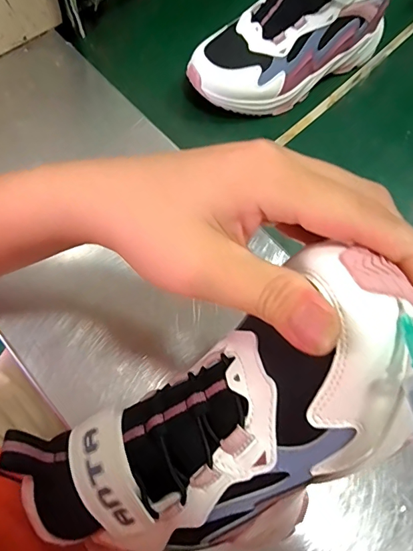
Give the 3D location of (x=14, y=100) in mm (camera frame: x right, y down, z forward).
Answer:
(-201, -183, 438)

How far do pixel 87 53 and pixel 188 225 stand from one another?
1.464 feet

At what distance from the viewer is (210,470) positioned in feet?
0.604

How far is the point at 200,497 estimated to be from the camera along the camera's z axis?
19.2 cm

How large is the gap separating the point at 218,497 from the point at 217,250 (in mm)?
107

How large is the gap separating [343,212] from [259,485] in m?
0.118

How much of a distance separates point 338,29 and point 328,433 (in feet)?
1.481

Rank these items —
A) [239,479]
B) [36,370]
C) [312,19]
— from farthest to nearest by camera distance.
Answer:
[312,19] → [36,370] → [239,479]

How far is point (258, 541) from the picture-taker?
263 millimetres

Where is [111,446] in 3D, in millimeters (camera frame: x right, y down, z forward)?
(-42, 75, 194)

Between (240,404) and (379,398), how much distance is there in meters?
0.055

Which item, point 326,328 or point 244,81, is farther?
point 244,81

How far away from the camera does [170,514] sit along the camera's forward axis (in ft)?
0.641

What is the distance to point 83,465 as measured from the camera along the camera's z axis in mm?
191

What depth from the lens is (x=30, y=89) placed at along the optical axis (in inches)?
17.32

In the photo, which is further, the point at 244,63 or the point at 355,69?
the point at 355,69

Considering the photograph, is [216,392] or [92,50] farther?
[92,50]

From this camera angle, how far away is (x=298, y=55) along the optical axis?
0.457 meters

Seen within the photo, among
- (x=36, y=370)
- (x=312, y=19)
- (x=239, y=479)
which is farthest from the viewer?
(x=312, y=19)

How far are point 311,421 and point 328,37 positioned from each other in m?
0.443

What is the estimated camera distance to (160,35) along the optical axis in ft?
1.695

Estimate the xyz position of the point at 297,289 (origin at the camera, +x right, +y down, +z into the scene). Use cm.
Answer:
(3.2, 0.5, 15.3)

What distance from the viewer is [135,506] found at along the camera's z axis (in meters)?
0.194
